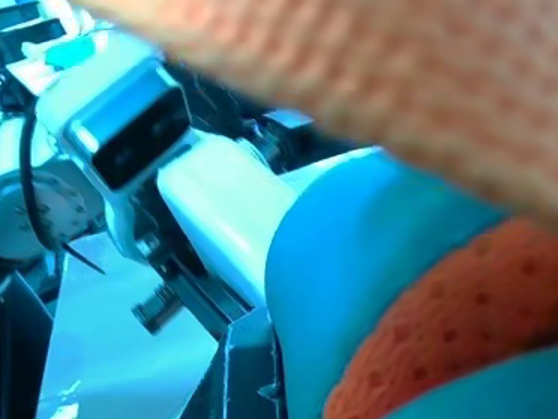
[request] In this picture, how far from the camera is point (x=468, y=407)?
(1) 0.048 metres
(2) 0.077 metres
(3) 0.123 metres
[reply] (1)
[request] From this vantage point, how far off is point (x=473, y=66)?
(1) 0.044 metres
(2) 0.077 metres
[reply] (1)
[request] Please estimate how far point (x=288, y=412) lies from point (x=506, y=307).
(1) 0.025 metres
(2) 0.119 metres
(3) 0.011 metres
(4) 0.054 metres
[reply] (1)
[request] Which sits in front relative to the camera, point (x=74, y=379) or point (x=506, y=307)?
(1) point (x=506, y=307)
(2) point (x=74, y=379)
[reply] (1)
